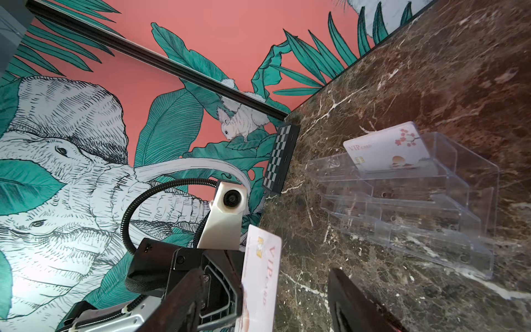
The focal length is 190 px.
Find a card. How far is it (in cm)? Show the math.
Position in the image: (388, 149)
Opposite edges: (354, 162), (423, 142)
Size in the image = √((423 − 354)² + (162 − 142)²) = 72 px
Real size ≈ 8.1 cm
Distance from the camera = focal length × real size ÷ size in the image = 190 × 8.1 ÷ 72 = 21.4 cm
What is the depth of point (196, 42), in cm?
60.3
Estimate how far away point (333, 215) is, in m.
0.39
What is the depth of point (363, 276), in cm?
28.9
